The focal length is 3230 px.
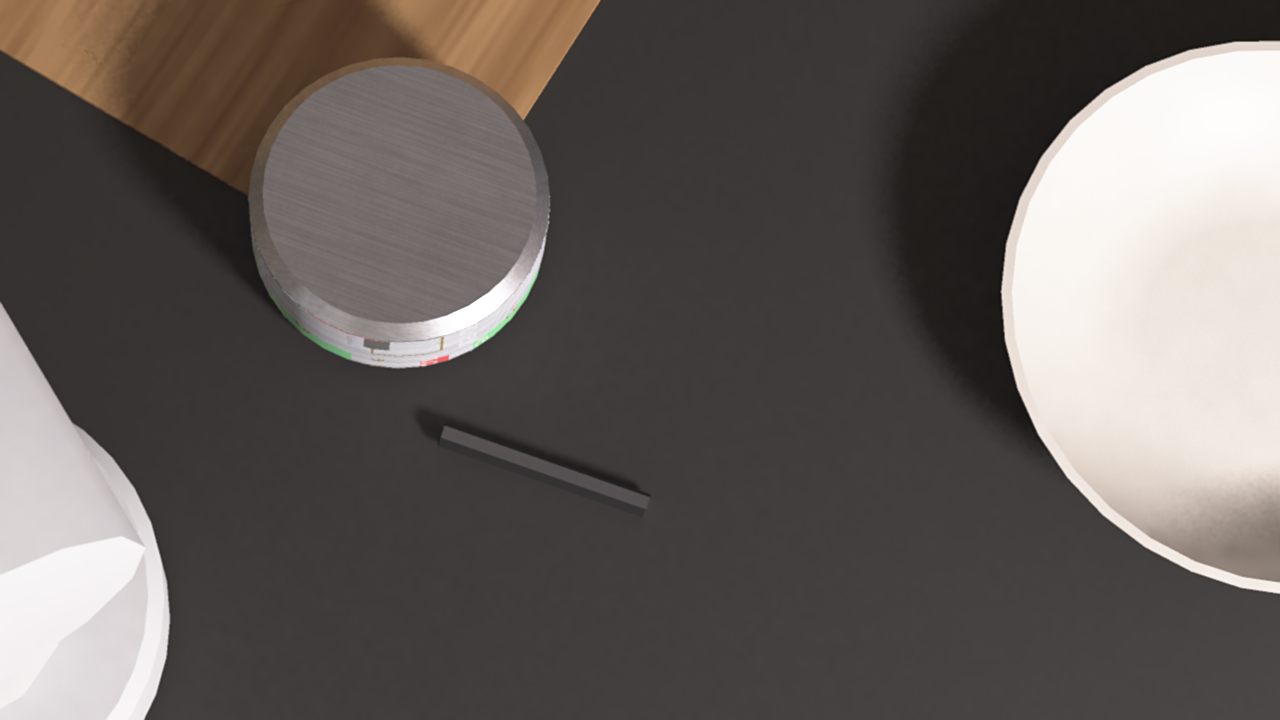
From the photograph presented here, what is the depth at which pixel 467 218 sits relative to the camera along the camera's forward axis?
908 millimetres

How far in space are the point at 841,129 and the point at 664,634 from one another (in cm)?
16.3

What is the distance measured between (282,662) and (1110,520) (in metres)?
0.236

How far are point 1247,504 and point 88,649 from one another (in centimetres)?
33.3

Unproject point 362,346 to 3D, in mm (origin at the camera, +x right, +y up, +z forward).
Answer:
(-78, 4, 909)

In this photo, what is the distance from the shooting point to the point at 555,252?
0.946 meters

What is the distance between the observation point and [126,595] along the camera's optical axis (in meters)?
0.872

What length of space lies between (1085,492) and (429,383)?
0.190 meters

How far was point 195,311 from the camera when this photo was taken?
93.2 cm

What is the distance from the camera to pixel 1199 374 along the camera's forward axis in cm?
94.8

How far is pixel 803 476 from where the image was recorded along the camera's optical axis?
934 mm

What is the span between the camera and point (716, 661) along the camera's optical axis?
3.006 feet

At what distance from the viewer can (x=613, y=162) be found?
37.63 inches

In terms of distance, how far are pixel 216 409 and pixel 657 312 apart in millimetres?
131

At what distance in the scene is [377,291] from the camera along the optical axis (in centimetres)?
90.0

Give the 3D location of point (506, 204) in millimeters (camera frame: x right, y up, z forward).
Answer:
(-38, 44, 911)

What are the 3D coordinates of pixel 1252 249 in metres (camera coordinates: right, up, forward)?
(0.182, 0.033, 0.961)

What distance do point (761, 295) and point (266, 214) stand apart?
0.149 metres
